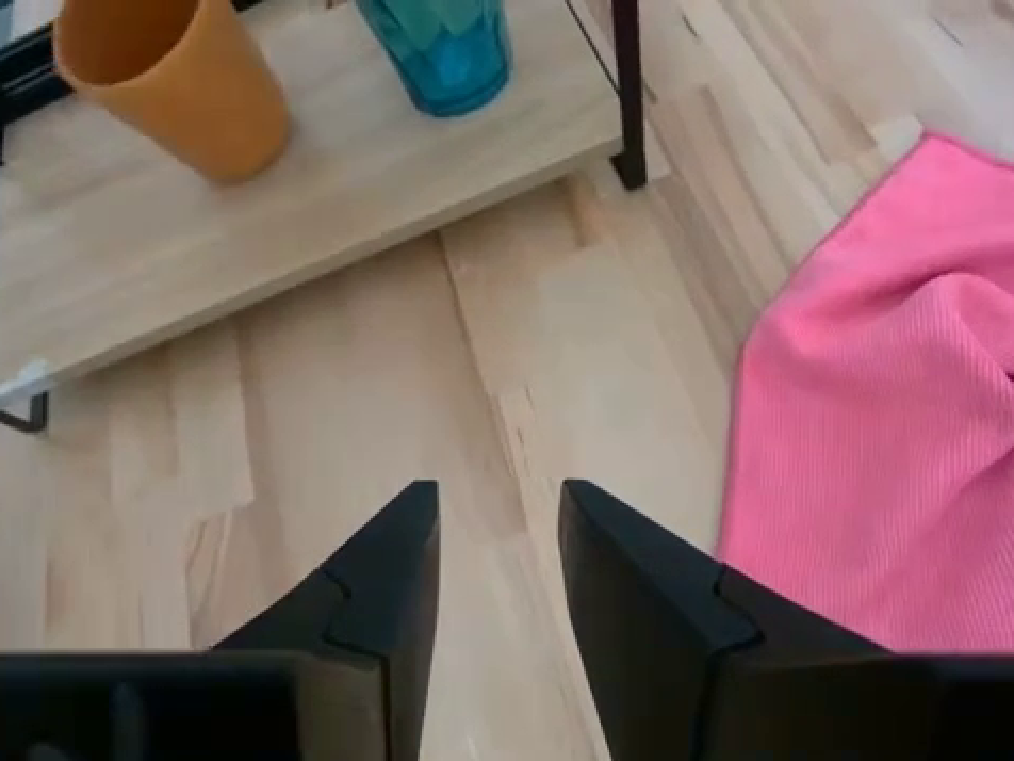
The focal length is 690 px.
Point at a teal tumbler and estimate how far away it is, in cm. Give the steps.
Pixel: (442, 35)
Edges: (390, 58), (510, 58)
Apparent size = 510 - 390 = 120 px
Physical size: about 6.4 cm
Depth = focal length * physical size / apparent size = 690 * 6.4 / 120 = 36.8 cm
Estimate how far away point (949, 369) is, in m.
0.266
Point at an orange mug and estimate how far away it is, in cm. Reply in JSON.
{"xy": [201, 99], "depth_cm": 33.8}
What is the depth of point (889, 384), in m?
0.284
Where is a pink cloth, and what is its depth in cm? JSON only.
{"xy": [929, 493], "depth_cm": 26.4}
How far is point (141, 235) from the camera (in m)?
0.423
